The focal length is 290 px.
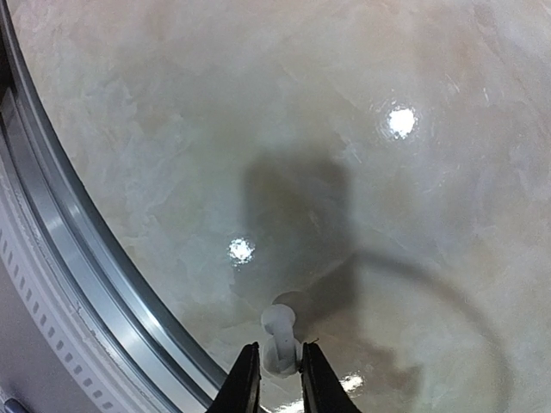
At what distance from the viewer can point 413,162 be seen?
3.55 inches

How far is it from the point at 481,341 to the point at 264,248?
9.7cm

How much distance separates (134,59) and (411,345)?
0.17 metres

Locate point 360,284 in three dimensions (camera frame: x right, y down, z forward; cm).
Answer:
(3.0, 2.8, 10.0)

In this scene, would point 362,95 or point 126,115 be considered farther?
point 126,115

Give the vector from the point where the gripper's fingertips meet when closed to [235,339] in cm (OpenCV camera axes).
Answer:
(-1.9, 0.5, 2.3)

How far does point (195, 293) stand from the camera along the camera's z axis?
0.387ft

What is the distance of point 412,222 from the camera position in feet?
0.30

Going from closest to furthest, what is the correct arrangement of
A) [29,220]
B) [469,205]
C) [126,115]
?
[469,205]
[126,115]
[29,220]

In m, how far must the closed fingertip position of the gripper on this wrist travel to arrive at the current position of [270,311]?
0.02

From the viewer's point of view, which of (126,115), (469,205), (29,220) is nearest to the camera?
(469,205)

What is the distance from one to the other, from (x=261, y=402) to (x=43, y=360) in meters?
0.20

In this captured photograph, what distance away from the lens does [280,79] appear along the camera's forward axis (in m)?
0.10

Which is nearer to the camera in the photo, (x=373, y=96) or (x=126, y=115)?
(x=373, y=96)

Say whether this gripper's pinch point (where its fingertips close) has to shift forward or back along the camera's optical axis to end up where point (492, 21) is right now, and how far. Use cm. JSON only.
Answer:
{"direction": "back", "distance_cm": 2.0}

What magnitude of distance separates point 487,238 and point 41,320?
0.27 m

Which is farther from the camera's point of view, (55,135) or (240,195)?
(55,135)

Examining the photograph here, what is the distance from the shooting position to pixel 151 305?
12.6cm

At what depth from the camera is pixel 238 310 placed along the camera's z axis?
0.11 meters

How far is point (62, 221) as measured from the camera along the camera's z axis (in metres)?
0.14

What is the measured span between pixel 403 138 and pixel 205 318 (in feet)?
0.35

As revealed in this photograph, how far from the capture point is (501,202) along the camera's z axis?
0.273 feet

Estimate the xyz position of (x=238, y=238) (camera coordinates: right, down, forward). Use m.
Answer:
(-0.015, 0.013, 0.109)

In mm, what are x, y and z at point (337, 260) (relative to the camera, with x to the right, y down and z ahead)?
(21, 19, 101)

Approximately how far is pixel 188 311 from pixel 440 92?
0.435ft

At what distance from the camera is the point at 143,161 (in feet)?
0.38

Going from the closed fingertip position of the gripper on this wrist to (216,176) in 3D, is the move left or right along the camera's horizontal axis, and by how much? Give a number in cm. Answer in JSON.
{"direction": "left", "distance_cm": 2.4}
